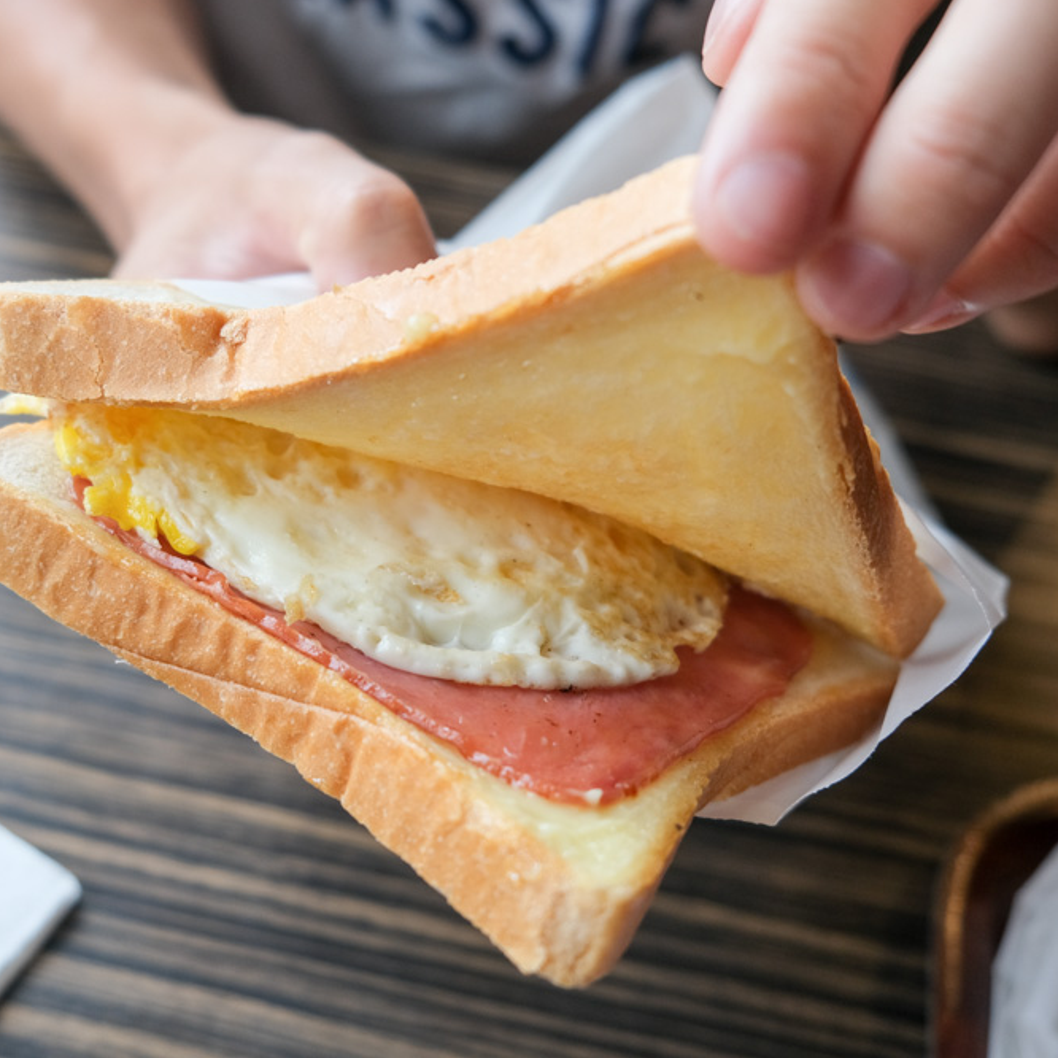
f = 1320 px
Input: How far off is the ham slice at (544, 718) from whoever took this picture? Measure in metres. Return JSON.
Output: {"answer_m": 0.173}
Input: Find the depth of the sandwich at (467, 542). Measure in metres. Return JSON.
Output: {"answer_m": 0.182}
Input: What's the camera depth reading for the point at (857, 70)? Measure in metres. Return JSON.
Output: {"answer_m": 0.120}
Input: Which is farther away in this picture, the fried egg or the point at (882, 258)? Return JSON.
Output: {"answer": "fried egg"}
Input: Depth of the point at (113, 918) from the viewer? Measure in metres. Return JSON.
Output: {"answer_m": 0.202}
